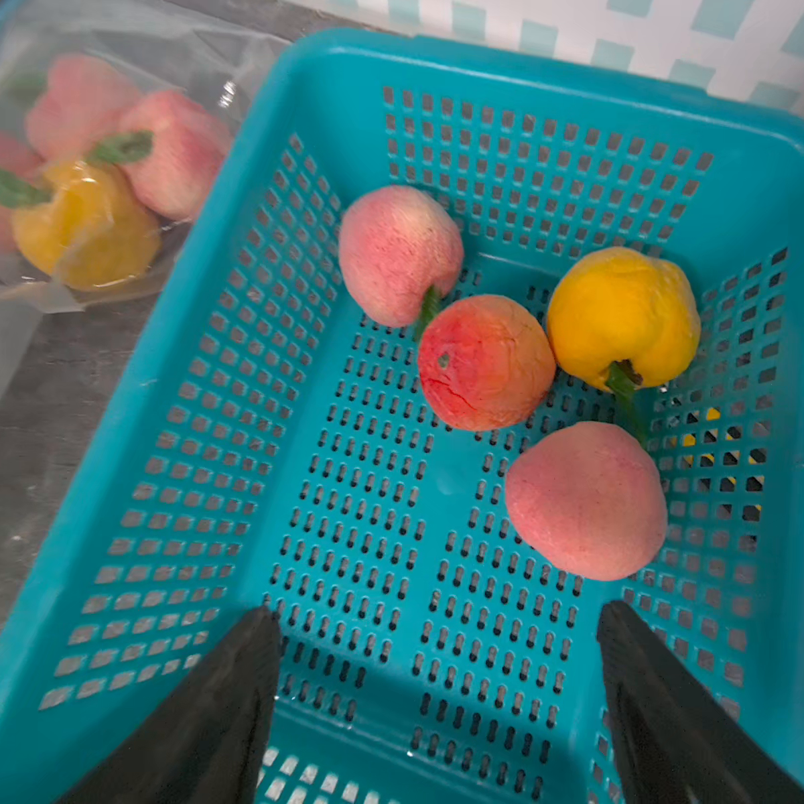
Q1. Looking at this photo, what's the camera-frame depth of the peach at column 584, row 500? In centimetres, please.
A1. ~19.3 cm

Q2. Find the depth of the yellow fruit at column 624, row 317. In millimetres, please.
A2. ~216 mm

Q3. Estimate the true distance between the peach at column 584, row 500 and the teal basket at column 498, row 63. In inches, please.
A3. ~7.6 in

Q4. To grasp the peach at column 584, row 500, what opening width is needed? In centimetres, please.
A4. ~6.6 cm

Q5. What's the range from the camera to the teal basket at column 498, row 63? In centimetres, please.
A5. ~21.4 cm

